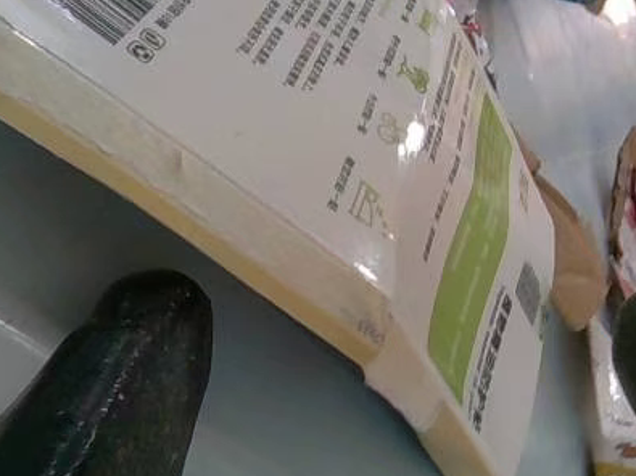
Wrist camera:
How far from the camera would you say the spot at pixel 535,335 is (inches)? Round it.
7 in.
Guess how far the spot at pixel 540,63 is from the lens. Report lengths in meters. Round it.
0.32 m.
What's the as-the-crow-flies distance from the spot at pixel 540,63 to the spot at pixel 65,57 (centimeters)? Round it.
28 cm.
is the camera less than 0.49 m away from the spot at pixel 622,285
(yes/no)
Yes.
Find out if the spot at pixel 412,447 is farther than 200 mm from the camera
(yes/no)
No.
